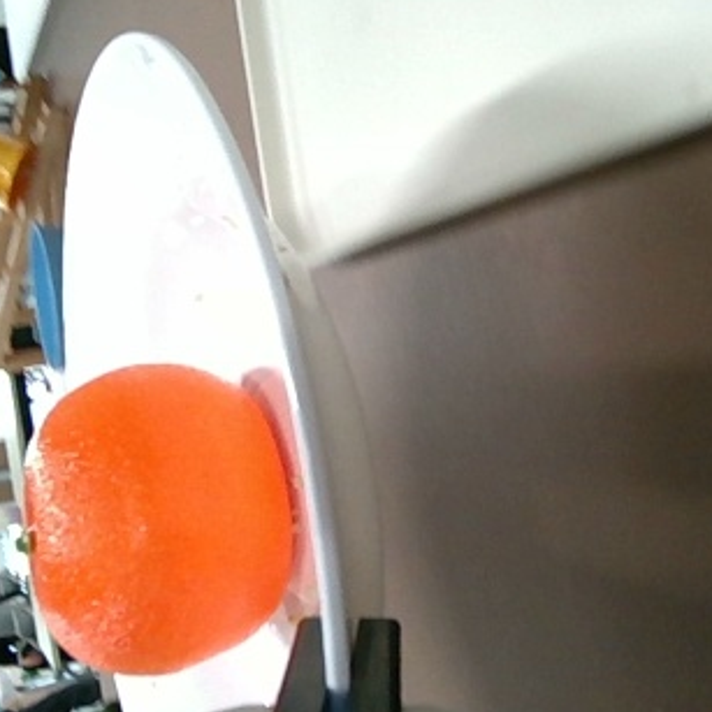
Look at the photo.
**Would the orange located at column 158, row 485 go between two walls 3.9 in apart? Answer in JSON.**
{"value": true}

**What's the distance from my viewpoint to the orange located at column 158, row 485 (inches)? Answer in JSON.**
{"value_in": 7.1}

